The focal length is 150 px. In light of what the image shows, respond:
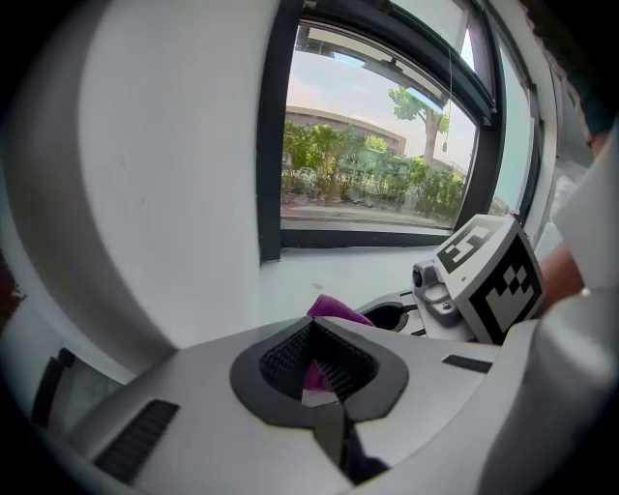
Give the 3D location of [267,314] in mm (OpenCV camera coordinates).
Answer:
(-65, 103, 202)

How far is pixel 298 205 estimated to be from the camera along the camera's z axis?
40.3 cm

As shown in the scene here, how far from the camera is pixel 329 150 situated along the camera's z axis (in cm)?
34.7

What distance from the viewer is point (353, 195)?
424 mm

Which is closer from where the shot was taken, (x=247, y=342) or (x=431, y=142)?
(x=247, y=342)

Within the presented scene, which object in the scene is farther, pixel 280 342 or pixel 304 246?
pixel 304 246

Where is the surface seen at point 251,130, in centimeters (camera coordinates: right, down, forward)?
(-7.6, -14.9, 15.1)

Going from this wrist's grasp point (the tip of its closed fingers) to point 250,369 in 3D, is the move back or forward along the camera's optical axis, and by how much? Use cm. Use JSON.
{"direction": "back", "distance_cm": 6.5}

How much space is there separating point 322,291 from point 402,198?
1.476 ft

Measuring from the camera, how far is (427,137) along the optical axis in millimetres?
358

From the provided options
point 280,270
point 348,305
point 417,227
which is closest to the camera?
point 348,305

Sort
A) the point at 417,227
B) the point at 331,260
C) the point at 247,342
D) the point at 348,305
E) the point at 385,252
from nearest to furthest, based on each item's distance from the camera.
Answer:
the point at 247,342
the point at 348,305
the point at 331,260
the point at 385,252
the point at 417,227

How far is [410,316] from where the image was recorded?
0.10 m

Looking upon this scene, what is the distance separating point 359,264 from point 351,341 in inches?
11.21

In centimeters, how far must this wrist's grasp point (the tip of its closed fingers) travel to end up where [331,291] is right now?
15.1

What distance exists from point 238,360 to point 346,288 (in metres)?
0.24

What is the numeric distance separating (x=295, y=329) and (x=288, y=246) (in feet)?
0.91

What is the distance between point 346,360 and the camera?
0.07 metres

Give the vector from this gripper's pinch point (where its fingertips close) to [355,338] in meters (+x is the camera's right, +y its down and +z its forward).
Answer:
(0.016, -0.004, -0.042)

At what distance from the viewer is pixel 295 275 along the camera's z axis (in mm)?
280

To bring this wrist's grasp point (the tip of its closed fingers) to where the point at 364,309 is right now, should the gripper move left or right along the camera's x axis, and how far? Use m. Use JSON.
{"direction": "right", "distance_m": 0.053}

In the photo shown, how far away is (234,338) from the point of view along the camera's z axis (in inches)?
2.53

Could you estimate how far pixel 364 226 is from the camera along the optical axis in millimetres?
407

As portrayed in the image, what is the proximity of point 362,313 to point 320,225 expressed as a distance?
261 millimetres

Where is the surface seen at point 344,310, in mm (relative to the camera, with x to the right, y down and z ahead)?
(33, 63, 132)

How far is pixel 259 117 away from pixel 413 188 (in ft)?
1.74

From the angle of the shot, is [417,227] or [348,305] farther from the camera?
[417,227]
